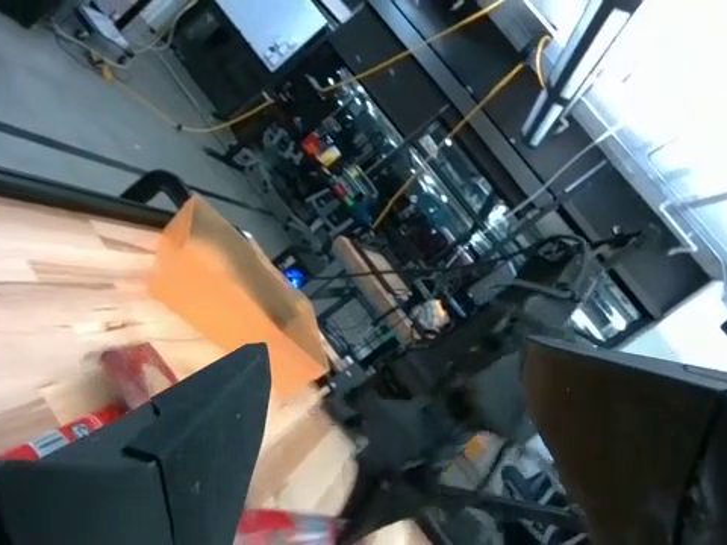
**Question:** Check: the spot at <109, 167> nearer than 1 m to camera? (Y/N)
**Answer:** N

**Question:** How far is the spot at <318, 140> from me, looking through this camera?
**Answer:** roughly 3.6 m

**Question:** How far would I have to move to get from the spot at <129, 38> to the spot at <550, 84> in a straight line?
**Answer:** roughly 2.5 m

